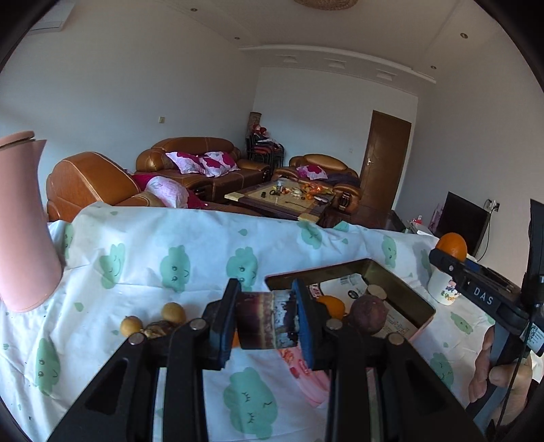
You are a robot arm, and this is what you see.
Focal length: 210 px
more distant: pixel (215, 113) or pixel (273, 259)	Pixel (215, 113)
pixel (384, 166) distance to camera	3.71 m
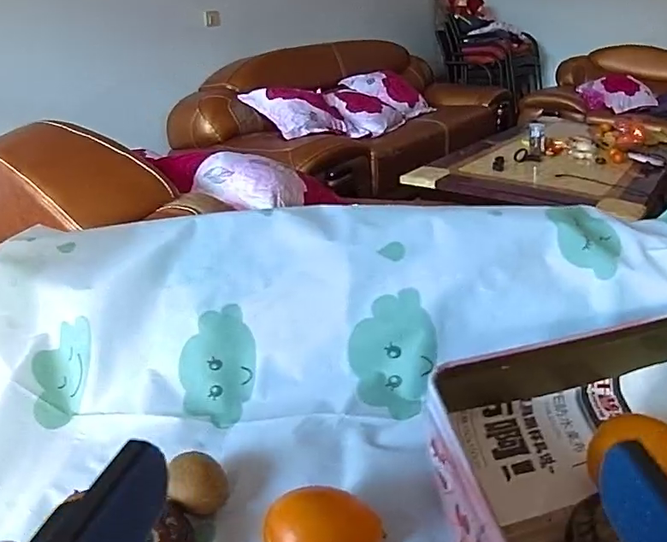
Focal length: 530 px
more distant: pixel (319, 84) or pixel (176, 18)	Pixel (319, 84)
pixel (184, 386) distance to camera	0.26 m
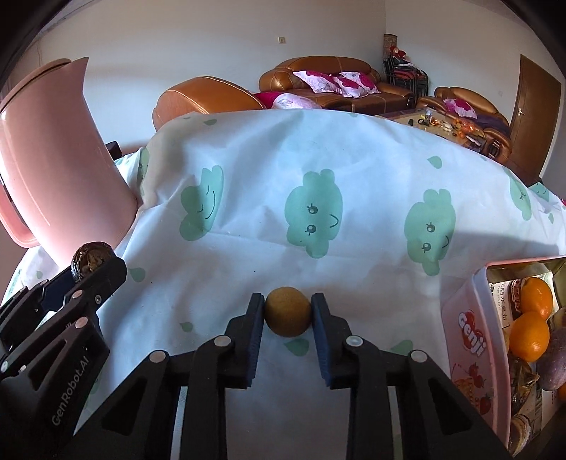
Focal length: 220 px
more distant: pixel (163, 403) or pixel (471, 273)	Pixel (471, 273)
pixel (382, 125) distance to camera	0.15 m
